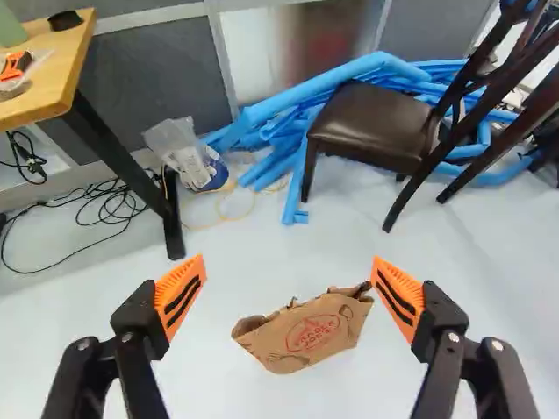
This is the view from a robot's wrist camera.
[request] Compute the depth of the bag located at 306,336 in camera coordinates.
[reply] Roughly 62.9 cm.
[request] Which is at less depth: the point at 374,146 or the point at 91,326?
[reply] The closer one is the point at 374,146.
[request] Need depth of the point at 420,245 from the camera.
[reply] The point at 420,245 sits about 95.0 cm away.
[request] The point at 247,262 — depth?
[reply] Somewhere near 93.7 cm.
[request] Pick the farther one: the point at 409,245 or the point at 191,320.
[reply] The point at 409,245 lies farther out.
